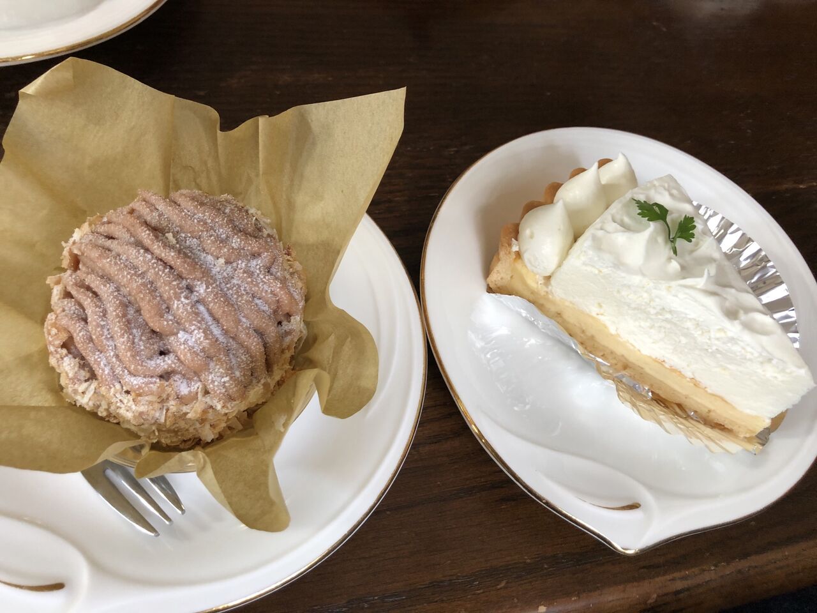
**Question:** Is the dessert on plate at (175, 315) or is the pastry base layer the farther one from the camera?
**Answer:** pastry base layer

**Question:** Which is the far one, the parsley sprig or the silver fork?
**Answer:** parsley sprig

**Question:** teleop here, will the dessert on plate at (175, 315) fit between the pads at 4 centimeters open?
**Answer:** No.

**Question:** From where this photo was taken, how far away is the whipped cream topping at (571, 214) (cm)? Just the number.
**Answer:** 23.0

